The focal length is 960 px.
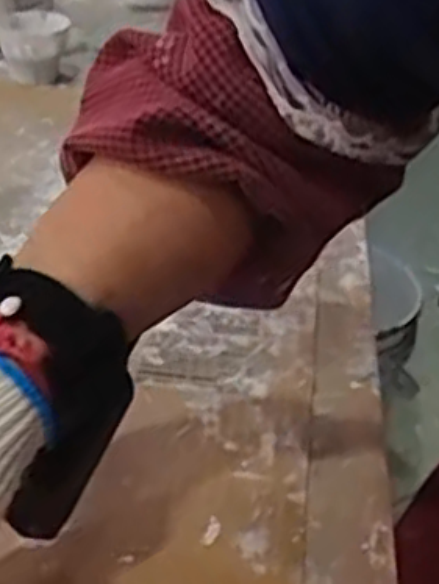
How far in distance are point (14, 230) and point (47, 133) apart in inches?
6.16

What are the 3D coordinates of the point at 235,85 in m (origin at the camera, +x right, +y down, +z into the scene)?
(0.005, -0.070, 0.331)

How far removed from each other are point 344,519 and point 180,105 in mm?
187

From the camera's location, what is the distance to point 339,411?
0.47m

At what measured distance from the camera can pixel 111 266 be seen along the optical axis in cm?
31.6

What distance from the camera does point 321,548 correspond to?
38.9 centimetres

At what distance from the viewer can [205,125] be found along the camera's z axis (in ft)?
1.08

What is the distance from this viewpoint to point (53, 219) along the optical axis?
333 mm

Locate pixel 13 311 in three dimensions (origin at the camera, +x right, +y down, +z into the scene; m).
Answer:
(-0.064, 0.006, 0.291)

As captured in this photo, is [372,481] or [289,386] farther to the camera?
[289,386]

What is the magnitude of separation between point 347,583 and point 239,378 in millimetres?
127

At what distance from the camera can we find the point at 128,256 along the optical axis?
320mm

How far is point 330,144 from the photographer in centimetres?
33.7

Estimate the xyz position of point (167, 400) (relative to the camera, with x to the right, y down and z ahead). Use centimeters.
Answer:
(-2.5, 5.2, 45.7)

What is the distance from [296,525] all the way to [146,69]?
0.19 meters

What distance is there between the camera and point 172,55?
0.34 m

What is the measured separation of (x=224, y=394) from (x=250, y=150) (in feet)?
0.54

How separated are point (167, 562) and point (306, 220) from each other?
0.14 m

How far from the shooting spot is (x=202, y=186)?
33.0cm
